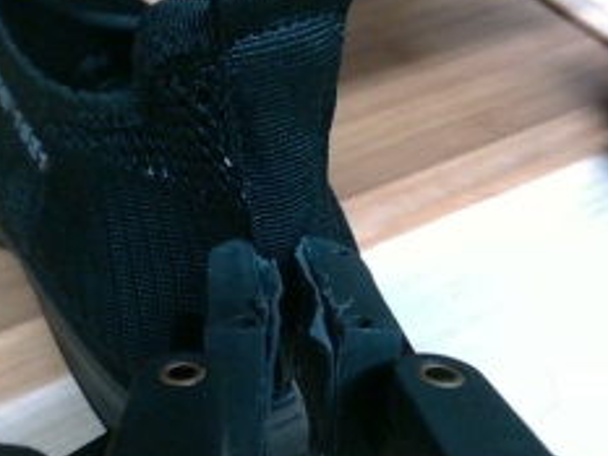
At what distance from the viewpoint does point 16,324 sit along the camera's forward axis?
18.4 centimetres

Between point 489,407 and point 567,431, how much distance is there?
0.481ft

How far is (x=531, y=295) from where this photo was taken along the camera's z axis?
0.737ft

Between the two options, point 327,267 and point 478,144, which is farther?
point 478,144

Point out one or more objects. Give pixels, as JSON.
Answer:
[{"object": "shoe", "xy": [100, 160]}]

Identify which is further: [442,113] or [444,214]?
[442,113]

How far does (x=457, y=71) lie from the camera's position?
0.983 ft

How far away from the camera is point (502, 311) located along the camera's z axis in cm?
21.9

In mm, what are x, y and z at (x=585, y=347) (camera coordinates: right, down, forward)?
(98, 43, 213)

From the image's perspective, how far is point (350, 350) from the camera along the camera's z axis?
0.261 ft

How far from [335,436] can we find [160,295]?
42 millimetres

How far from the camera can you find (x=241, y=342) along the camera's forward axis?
7.8cm

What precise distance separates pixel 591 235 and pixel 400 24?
0.150 meters

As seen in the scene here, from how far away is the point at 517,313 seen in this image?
219 mm

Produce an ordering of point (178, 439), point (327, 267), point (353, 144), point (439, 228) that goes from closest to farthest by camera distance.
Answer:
point (178, 439)
point (327, 267)
point (439, 228)
point (353, 144)

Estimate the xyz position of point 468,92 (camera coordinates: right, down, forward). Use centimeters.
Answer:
(7.8, -6.5, 29.0)

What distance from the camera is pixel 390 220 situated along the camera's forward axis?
233 mm

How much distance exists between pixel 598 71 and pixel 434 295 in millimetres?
167
